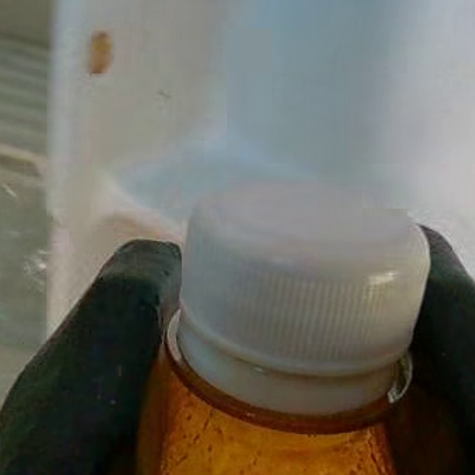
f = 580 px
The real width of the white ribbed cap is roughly 3 centimetres.
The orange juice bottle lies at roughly 6 centimetres from the camera.
